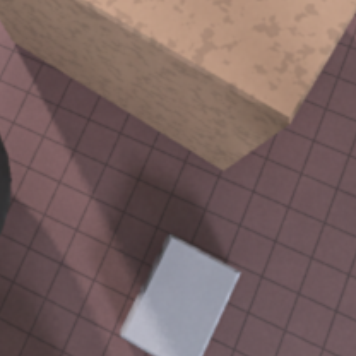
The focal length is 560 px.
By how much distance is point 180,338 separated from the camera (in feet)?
0.569

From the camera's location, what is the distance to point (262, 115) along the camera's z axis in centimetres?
11.8

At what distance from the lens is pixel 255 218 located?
0.195 meters

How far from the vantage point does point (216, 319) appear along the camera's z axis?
17.5 cm

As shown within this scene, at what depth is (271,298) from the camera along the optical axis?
19.3 cm

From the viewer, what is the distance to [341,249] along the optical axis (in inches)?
7.72
